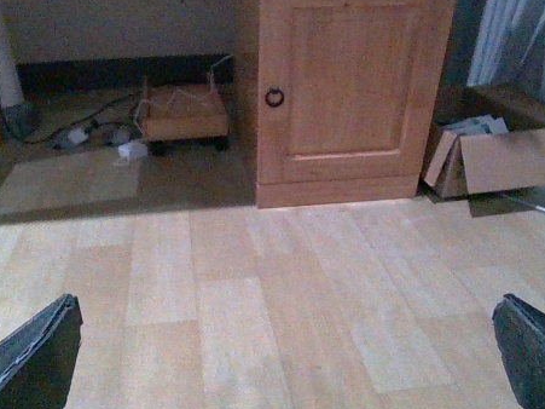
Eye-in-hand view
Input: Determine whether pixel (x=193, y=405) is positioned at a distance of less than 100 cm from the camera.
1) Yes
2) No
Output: 1)
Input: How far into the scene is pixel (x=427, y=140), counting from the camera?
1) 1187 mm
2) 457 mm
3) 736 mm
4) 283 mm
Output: 1)
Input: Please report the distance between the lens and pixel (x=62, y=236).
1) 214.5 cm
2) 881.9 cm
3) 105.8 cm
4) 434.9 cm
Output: 3)
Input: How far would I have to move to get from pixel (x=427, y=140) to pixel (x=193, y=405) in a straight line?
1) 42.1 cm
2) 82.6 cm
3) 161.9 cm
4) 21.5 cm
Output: 2)
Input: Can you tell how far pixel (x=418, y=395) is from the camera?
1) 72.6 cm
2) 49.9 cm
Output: 1)
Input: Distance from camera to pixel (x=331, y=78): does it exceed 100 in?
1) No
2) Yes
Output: 1)
